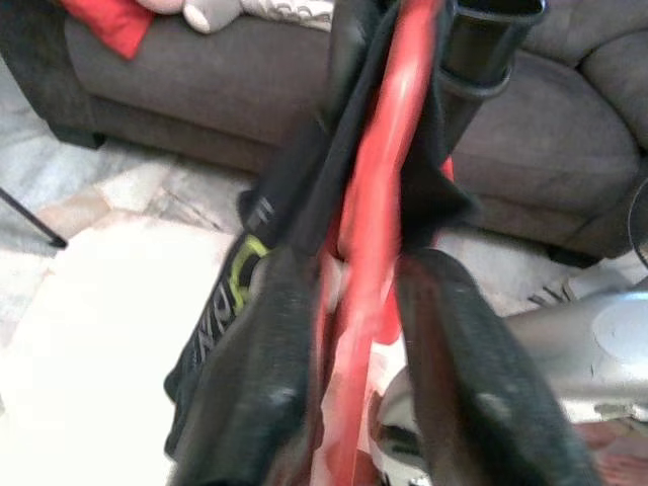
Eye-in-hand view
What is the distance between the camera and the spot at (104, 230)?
It's roughly 1.043 m from the lens.
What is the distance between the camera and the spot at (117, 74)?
It's roughly 0.994 m from the lens.
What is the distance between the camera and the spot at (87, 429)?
It's roughly 0.751 m from the lens.
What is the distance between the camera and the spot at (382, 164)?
It's roughly 0.091 m from the lens.
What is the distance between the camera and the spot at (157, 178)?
It's roughly 1.201 m from the lens.
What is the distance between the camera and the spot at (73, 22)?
It's roughly 0.932 m from the lens.
